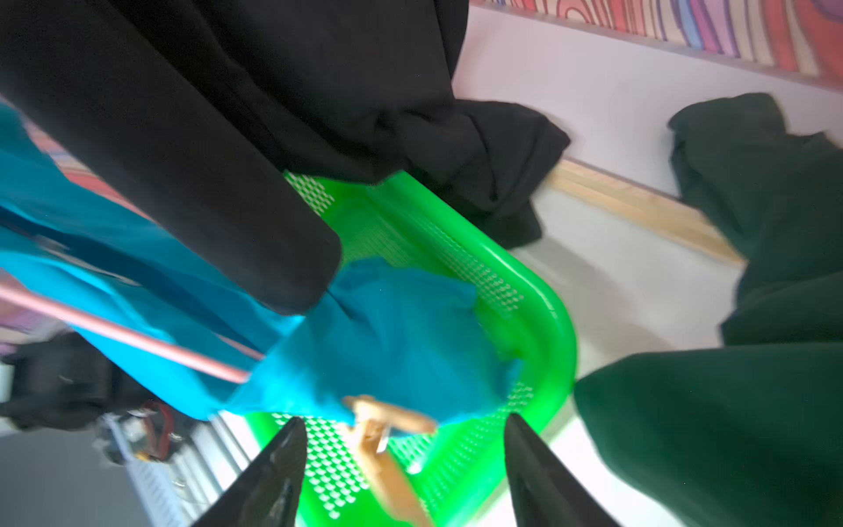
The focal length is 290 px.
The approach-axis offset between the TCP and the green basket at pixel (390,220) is 32 cm.
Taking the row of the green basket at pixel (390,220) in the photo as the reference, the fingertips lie below it.
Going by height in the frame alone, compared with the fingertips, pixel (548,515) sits lower.
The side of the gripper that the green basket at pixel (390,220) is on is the left.
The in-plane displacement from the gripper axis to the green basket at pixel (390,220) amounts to 3 cm left and 4 cm down.
